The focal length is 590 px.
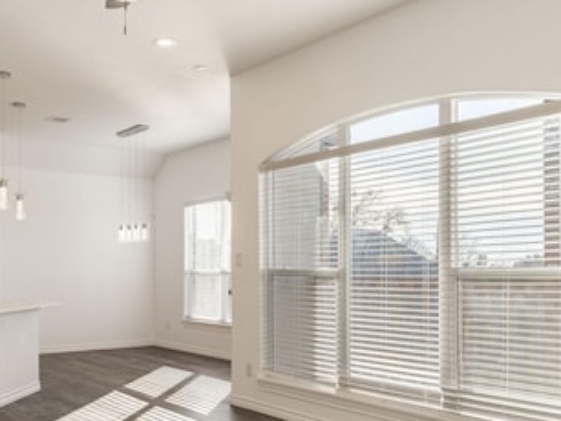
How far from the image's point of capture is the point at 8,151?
809 cm

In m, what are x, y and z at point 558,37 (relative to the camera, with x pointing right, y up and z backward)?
(1.56, 0.97, -3.68)

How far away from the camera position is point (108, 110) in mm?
6940

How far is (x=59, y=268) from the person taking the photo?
8.73 meters

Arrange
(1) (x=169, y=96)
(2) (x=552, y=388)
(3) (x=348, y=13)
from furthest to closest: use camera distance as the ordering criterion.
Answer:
(1) (x=169, y=96), (3) (x=348, y=13), (2) (x=552, y=388)

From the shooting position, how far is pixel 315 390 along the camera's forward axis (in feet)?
15.9

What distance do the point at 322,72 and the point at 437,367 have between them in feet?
8.14

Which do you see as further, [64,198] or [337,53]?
[64,198]

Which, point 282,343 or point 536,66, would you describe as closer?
point 536,66

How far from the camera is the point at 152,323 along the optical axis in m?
9.66

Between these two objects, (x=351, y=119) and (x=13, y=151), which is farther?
(x=13, y=151)

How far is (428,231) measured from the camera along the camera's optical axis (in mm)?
4282

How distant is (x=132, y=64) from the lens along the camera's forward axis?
17.8 feet

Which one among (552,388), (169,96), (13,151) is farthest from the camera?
(13,151)

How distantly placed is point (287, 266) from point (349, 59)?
178cm

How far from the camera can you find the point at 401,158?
4507 mm

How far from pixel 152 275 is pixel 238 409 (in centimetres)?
478

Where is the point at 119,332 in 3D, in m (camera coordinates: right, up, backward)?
(-2.65, -1.99, -9.31)

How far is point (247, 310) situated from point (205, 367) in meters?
2.47

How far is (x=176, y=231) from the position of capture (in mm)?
9337

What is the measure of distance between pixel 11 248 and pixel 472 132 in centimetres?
674

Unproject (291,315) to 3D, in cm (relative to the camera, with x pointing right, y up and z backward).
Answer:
(8, -93, -519)

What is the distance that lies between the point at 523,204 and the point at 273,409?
274 centimetres
